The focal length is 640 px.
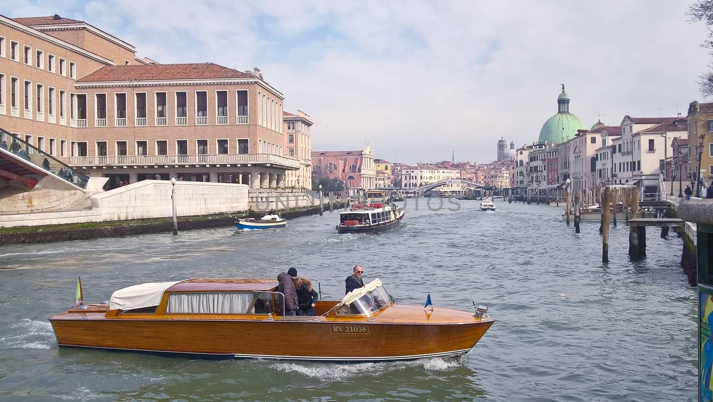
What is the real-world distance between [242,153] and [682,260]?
115 ft

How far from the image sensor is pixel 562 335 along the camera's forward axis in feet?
39.6

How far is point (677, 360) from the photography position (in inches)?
408

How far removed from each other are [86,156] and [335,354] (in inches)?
1727

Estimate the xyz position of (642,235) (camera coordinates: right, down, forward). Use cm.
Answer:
(1048, 126, 2325)

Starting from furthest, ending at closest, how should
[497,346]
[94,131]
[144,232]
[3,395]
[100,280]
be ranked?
[94,131]
[144,232]
[100,280]
[497,346]
[3,395]

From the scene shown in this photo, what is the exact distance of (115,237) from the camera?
29.5 meters

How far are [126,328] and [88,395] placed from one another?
144 centimetres

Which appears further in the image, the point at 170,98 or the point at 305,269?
the point at 170,98

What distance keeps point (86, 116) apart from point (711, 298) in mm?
50400

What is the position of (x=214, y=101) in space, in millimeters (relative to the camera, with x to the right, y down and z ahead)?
(-11021, -7675, 49188)

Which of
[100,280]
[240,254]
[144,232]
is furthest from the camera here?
[144,232]

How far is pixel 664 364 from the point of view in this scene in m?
10.2

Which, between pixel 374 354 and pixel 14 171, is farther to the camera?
pixel 14 171

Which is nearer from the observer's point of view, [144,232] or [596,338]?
[596,338]

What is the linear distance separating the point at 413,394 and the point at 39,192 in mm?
27017

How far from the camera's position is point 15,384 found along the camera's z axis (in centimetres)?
945

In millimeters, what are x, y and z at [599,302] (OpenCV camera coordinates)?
(5792, 2416, 15141)

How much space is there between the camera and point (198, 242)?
29594 mm

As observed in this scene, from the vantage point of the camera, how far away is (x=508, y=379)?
9633 mm

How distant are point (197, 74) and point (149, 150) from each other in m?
7.02

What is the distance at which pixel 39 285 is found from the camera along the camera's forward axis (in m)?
16.8

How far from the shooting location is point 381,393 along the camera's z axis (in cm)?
902
